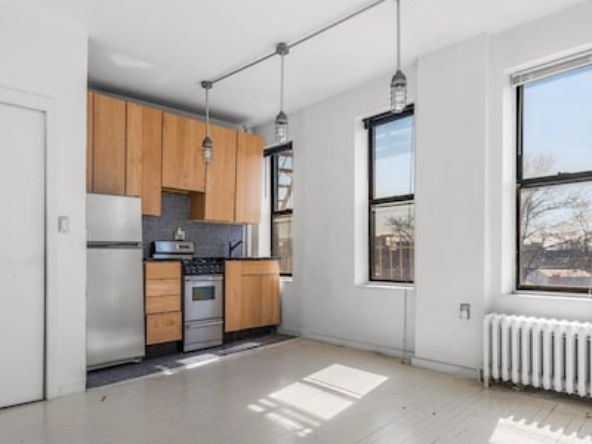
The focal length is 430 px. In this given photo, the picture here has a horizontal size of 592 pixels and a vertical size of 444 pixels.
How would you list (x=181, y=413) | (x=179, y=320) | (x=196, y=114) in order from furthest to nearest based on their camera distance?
(x=196, y=114)
(x=179, y=320)
(x=181, y=413)

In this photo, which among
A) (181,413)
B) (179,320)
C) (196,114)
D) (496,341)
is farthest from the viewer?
(196,114)

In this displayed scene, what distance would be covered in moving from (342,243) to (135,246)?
227cm

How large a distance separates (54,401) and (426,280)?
326cm

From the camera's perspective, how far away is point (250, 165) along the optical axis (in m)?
5.80

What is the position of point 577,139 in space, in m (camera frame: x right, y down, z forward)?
(2.16, -0.62, 3.41)

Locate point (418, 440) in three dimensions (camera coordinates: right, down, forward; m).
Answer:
(0.71, 1.27, 2.44)

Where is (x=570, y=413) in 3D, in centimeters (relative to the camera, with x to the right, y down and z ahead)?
(183, 128, 284)

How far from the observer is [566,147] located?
347 cm

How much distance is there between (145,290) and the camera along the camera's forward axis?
4.38 metres

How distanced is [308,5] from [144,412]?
3.13 meters

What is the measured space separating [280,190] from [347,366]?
284 cm

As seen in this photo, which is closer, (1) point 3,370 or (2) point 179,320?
(1) point 3,370

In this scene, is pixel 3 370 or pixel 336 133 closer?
pixel 3 370

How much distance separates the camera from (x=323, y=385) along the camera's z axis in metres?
3.44

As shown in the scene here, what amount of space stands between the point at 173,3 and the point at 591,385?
3.98 m

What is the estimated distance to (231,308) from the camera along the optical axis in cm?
510

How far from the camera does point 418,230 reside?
13.5 feet

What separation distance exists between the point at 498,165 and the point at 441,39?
1182 mm

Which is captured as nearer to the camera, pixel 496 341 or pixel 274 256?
pixel 496 341

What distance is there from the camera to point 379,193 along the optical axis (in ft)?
16.1

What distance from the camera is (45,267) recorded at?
319 centimetres

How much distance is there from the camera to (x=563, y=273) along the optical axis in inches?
135
